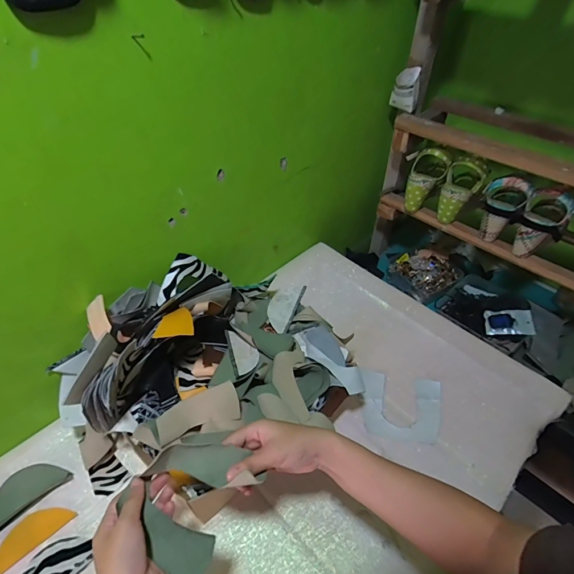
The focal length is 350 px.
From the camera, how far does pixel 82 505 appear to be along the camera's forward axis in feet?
1.716

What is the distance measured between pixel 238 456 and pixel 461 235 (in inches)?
26.76

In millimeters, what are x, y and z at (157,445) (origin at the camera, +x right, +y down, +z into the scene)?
(-181, 220, 489)

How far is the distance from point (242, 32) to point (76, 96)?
0.803ft

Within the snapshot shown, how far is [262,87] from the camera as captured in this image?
0.583 metres

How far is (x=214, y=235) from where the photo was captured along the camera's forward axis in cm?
66.8

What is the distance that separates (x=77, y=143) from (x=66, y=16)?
130mm

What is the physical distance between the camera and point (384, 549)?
485 mm

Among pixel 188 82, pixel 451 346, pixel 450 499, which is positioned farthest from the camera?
pixel 451 346

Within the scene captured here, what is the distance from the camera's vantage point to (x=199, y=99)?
50.6cm

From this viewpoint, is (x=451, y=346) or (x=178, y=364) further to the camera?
(x=451, y=346)

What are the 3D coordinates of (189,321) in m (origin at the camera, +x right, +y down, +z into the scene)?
(-0.138, 0.049, 0.496)

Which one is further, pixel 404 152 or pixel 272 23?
pixel 404 152

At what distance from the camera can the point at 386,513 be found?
0.373 m

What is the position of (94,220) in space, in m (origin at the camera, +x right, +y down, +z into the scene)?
(-0.272, -0.094, 0.498)

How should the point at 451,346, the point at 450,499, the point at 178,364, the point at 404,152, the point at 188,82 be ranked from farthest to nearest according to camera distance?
the point at 404,152 > the point at 451,346 > the point at 178,364 > the point at 188,82 > the point at 450,499

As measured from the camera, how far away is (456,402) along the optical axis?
25.71 inches

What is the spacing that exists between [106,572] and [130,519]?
0.042 metres

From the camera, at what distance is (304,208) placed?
83.8 centimetres

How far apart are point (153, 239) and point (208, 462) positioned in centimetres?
36.2

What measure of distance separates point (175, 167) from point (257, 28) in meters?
0.233

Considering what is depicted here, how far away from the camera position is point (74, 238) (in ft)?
1.595

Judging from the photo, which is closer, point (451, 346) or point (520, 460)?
point (520, 460)
